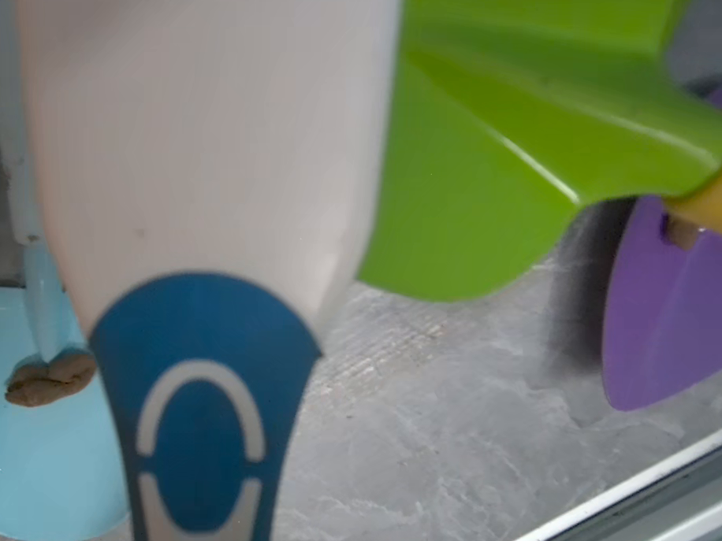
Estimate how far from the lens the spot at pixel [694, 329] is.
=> 8.4 inches
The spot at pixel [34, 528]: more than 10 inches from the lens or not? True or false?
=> False
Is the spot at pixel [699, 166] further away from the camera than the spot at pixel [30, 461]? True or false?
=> False
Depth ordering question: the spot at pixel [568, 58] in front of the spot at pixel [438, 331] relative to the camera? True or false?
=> True
